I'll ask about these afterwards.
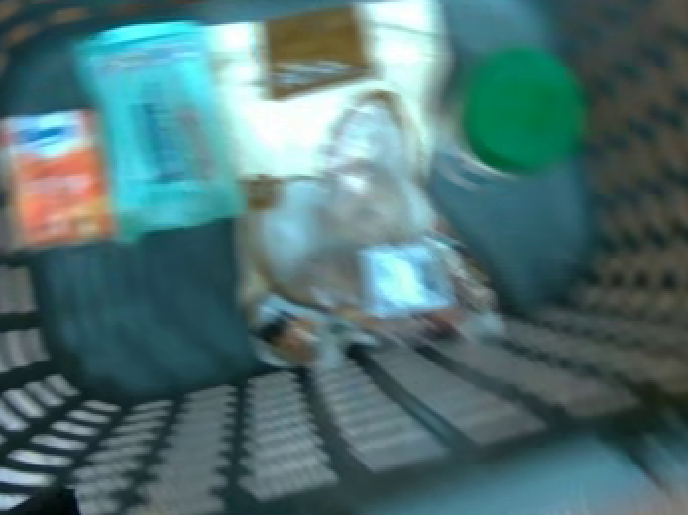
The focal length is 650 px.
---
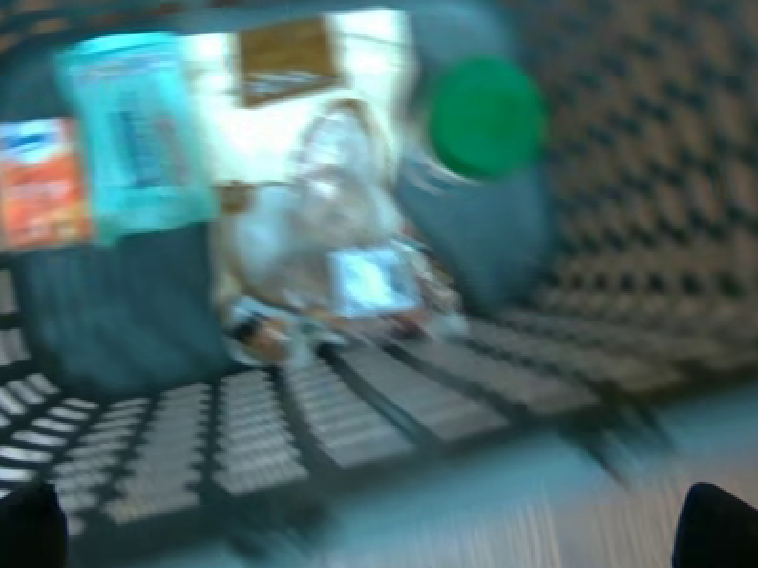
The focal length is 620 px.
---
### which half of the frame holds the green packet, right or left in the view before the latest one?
Left

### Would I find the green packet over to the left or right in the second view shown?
Left

